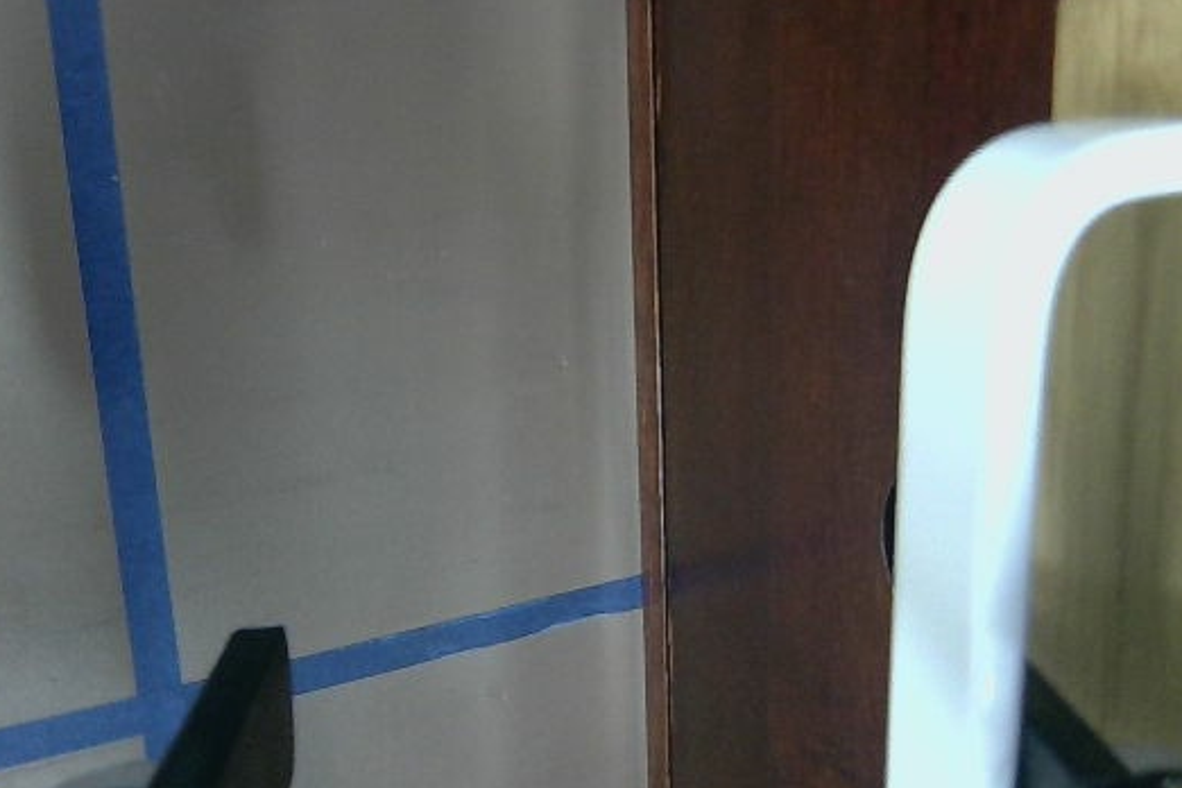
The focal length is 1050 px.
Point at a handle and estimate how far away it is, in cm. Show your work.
Position in the image: (1004, 225)
Endpoints: (888, 749), (1100, 123)
Apparent span = sqrt((1100 - 888)**2 + (749 - 123)**2) = 661 px
Real span ~ 8.2 cm
Distance from the camera = focal length * real span / apparent span = 1050 * 8.2 / 661 = 13.0 cm
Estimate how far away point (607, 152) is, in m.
0.267
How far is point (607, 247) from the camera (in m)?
0.271
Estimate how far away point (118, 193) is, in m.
0.224
